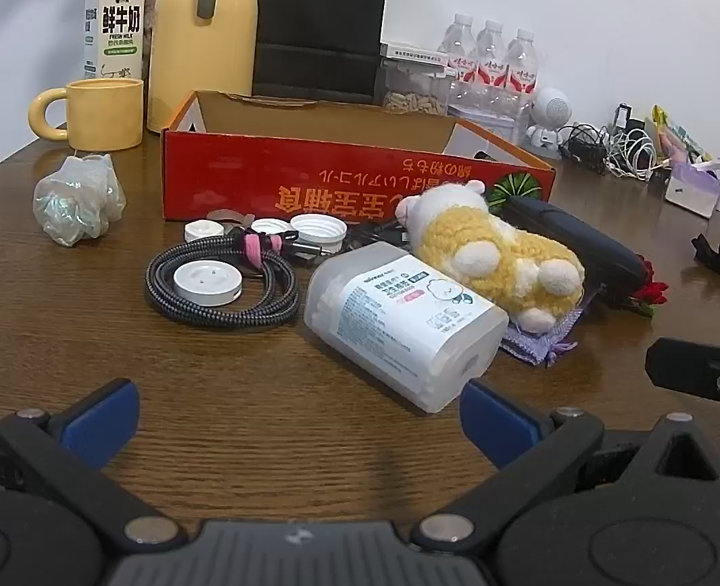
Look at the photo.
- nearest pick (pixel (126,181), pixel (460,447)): pixel (460,447)
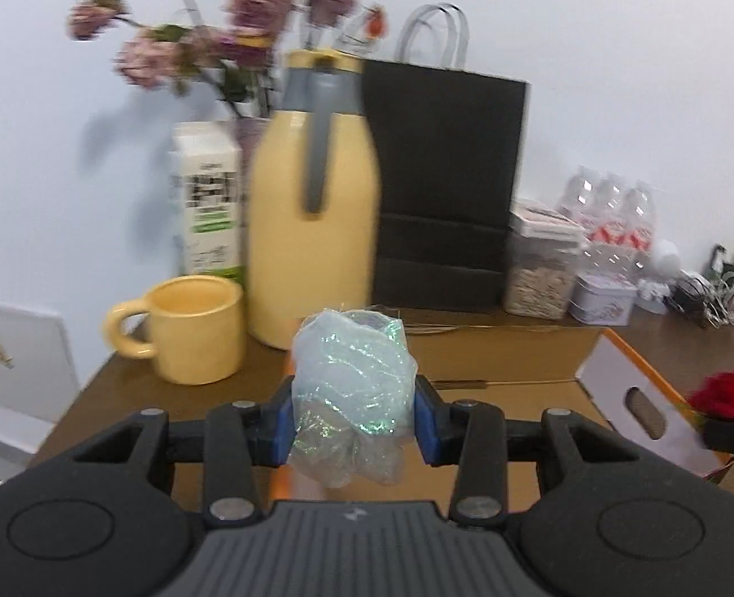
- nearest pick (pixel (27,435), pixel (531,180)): pixel (531,180)
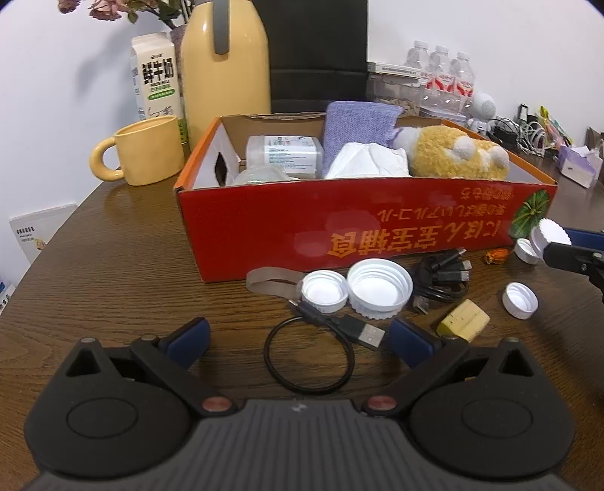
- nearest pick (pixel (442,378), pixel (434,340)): pixel (442,378)
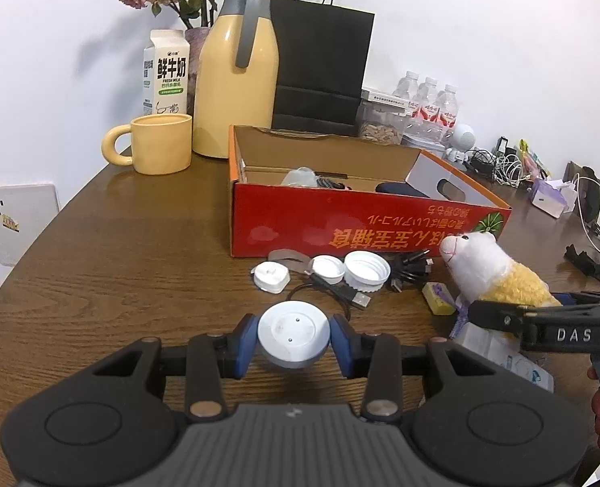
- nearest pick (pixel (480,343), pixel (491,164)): pixel (480,343)
